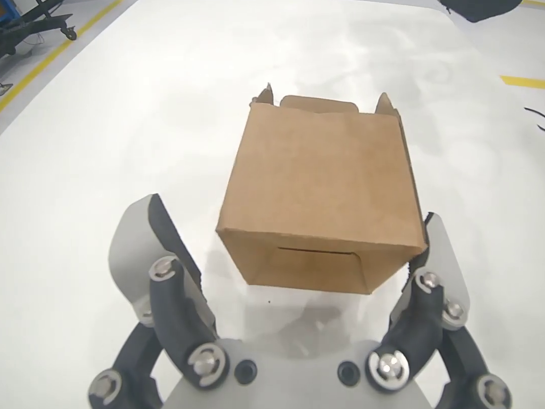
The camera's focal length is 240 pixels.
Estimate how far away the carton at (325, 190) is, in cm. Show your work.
Real span ≈ 7.9 cm
Edges: (227, 184), (417, 197)
Span in the image = √((417 - 227)² + (197 - 184)²) = 190 px
Distance from the camera = focal length × real span / span in the image = 240 × 7.9 / 190 = 10.0 cm
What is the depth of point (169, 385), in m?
0.125
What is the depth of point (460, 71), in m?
0.322
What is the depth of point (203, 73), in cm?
29.4
